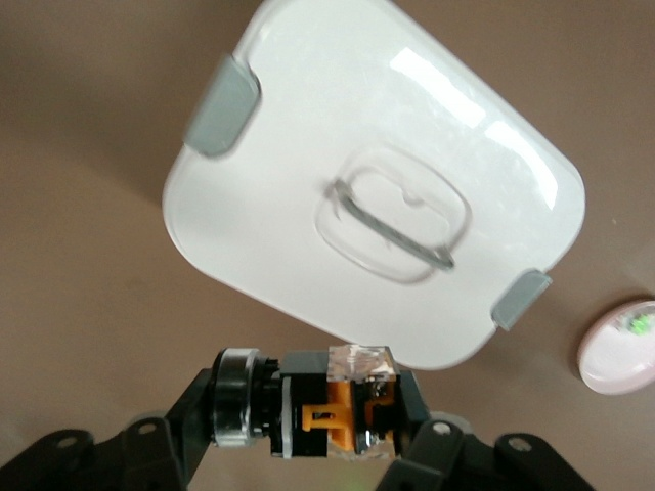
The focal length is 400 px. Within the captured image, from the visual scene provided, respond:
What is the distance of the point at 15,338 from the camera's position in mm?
472

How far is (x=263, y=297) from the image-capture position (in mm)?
331

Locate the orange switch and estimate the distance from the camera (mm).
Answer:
[343, 414], 131 mm

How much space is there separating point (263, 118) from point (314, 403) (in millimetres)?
198

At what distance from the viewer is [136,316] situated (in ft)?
1.597

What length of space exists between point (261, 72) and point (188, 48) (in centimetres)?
17.4

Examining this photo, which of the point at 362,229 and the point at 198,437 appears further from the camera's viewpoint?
the point at 362,229

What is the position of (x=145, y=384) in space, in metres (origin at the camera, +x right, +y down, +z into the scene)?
(-0.249, 0.181, 0.530)

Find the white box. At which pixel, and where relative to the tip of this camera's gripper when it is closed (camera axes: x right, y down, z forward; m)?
(379, 173), offset (0.047, -0.120, 0.136)

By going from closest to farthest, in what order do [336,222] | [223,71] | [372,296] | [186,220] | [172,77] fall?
[223,71] → [186,220] → [336,222] → [372,296] → [172,77]

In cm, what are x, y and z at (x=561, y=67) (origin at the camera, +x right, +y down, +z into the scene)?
(25.9, -20.6, 44.2)

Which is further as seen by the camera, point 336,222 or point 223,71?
point 336,222

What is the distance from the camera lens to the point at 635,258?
1.895 ft

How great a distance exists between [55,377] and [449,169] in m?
0.536

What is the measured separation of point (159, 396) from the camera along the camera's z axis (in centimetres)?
54.2

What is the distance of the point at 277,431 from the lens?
0.132 m

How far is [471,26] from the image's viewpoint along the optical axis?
41.0 centimetres

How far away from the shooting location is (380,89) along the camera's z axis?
0.895ft

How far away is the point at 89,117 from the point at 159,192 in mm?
96
